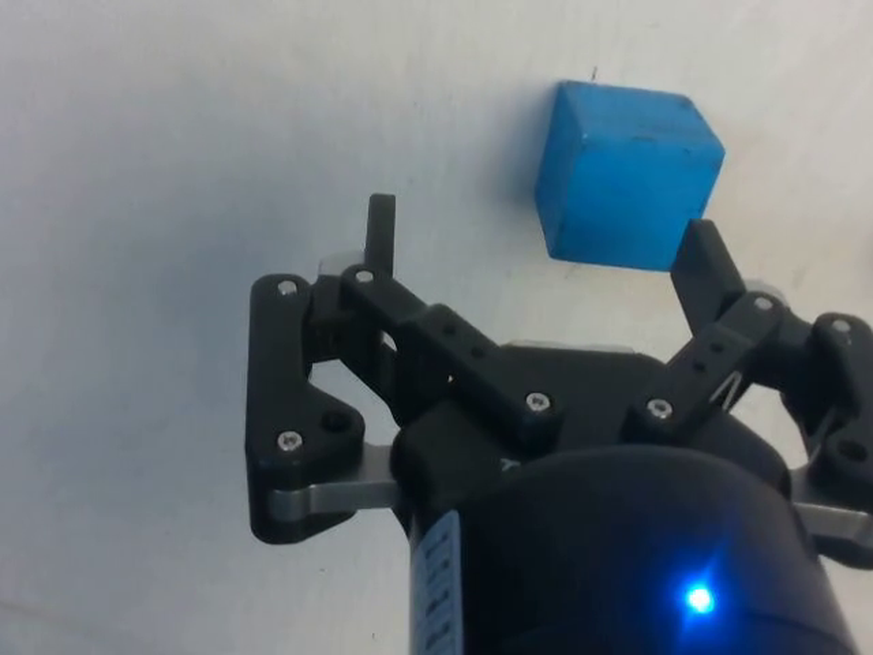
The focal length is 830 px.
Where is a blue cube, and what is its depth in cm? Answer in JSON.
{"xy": [632, 157], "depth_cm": 27.5}
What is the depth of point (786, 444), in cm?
43.3
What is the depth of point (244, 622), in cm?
51.3
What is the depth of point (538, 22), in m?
0.299
